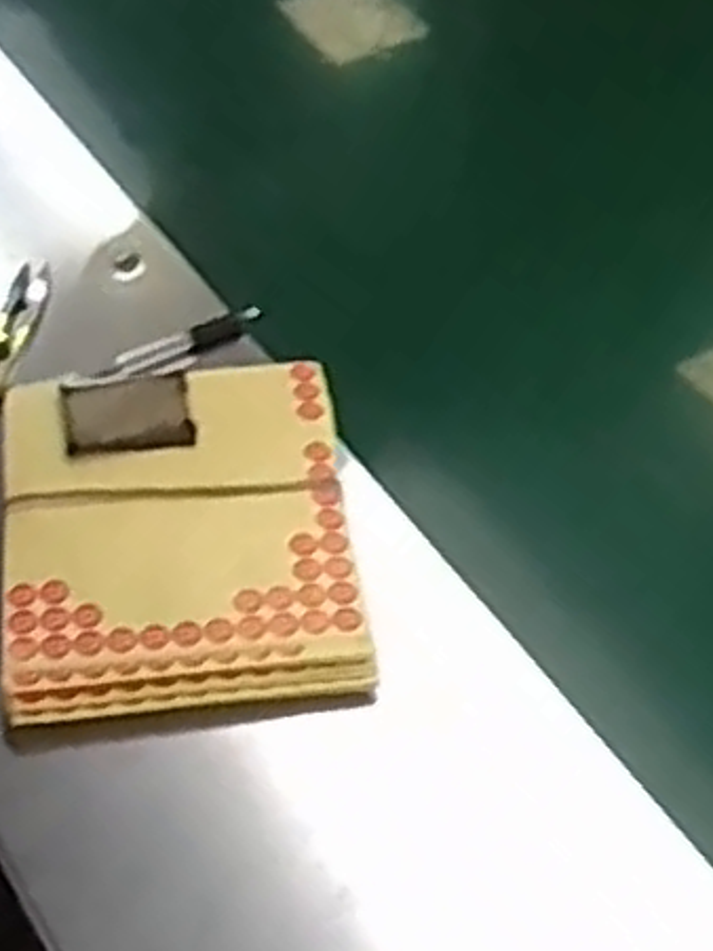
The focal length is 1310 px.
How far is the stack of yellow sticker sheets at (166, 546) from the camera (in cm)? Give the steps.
Edges: (0, 572), (360, 574)
Real size: about 16.7 cm
Apparent size = sqrt((360 - 0)^2 + (574 - 572)^2) = 360 px
Depth = focal length * real size / apparent size = 1310 * 16.7 / 360 = 60.8 cm
